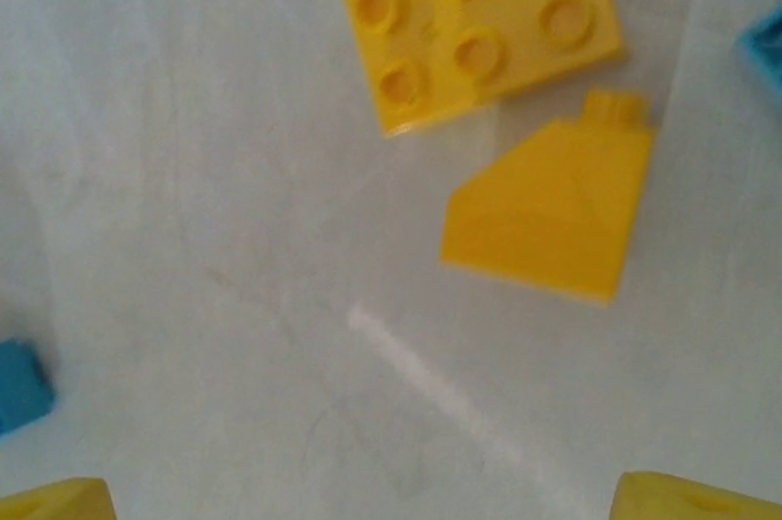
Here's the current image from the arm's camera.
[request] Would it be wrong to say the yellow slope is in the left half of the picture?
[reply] yes
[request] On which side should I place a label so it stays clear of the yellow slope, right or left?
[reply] left
